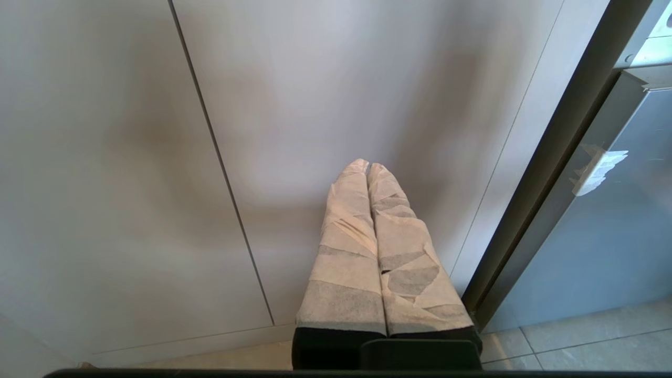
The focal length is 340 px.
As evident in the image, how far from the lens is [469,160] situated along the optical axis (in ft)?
1.915

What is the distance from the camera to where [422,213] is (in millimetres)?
664

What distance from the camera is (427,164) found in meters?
0.570

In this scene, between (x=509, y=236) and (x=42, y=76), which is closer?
(x=42, y=76)

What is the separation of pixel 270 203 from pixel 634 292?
3.529 feet

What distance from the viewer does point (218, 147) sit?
469 mm

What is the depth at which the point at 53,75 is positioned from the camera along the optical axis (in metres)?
0.359

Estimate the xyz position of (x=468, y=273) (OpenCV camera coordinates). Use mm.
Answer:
(343, 203, 884)

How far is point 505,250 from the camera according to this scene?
0.781 m

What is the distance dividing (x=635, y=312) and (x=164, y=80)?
1372 millimetres

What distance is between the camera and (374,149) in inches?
20.53

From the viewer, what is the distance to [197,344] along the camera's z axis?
87.8 centimetres

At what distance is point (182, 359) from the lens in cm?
91.9

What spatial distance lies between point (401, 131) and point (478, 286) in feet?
1.998

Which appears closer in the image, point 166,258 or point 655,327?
point 166,258

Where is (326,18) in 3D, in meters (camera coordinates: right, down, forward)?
(-0.010, -0.193, 0.374)

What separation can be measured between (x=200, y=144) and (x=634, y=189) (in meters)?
0.708

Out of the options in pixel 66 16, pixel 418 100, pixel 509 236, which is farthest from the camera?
pixel 509 236

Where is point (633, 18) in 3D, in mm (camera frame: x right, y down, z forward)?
(388, -229, 444)

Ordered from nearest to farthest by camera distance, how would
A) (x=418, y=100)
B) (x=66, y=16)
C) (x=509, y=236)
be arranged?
(x=66, y=16), (x=418, y=100), (x=509, y=236)

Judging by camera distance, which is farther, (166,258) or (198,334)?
(198,334)

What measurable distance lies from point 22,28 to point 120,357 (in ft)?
2.601

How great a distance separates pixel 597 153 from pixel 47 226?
82.9 centimetres
